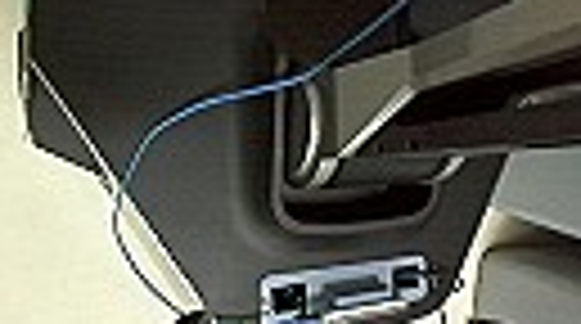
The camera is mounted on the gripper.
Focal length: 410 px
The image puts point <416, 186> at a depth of 20.6 inches.
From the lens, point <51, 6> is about 14.2 inches away.
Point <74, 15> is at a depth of 14.4 inches.
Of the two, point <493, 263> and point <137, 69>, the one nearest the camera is point <137, 69>.
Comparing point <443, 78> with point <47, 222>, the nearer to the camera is point <443, 78>.
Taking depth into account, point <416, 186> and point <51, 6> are 17.5 inches apart.
